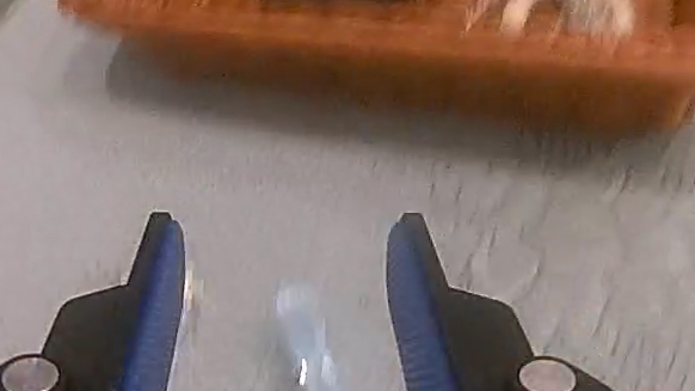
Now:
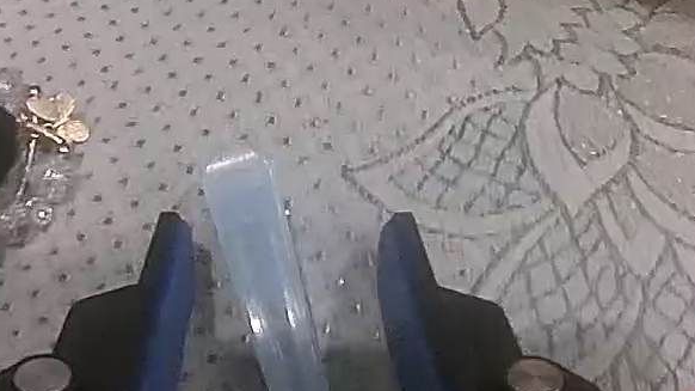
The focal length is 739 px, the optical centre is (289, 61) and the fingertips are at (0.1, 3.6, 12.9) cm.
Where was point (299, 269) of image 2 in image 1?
[332, 355]
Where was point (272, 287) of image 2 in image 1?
[316, 365]
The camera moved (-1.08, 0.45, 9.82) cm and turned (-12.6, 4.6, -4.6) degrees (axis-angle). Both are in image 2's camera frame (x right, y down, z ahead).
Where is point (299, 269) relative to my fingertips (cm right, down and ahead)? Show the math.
Same point in image 1: (332, 355)
Lens distortion: too large to triangulate
Depth ≈ 12.7 cm
Right of the camera = (x - centre x) * depth / focal length = (299 - 289) * 12.7 / 739 = 0.2 cm
Down from the camera = (y - centre y) * depth / focal length = (269 - 61) * 12.7 / 739 = 3.6 cm
From the fingertips = (right, down, depth) - fingertips = (0.2, 3.6, 12.7) - (0.1, 3.6, 12.9) = (0.1, 0.0, -0.2) cm
Between the fingers? yes
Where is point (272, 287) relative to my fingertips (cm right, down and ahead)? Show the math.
Same point in image 1: (316, 365)
Lens distortion: too large to triangulate
Depth ≈ 12.2 cm
Right of the camera ≈ -0.3 cm
Down from the camera ≈ 3.9 cm
From the fingertips = (right, down, depth) - fingertips = (-0.3, 3.9, 12.2) - (0.1, 3.6, 12.9) = (-0.4, 0.3, -0.7) cm
Between the fingers? yes
